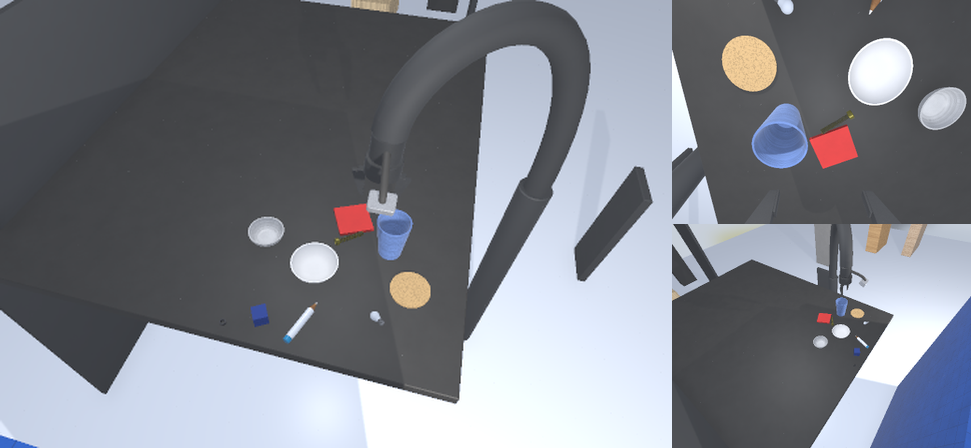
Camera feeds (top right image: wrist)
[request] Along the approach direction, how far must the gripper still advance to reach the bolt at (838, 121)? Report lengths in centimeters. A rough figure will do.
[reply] I'd say 20 cm.
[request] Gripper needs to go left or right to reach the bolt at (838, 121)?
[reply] Going by the photo, right.
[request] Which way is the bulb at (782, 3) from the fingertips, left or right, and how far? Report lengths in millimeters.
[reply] Something like 46 mm left.
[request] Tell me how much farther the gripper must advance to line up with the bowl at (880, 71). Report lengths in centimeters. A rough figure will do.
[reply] About 22 cm.
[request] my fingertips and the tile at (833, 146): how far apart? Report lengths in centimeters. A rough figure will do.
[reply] The tile at (833, 146) is 24 cm away.
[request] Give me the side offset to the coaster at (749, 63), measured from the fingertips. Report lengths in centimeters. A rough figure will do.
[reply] For the coaster at (749, 63): 11 cm left.
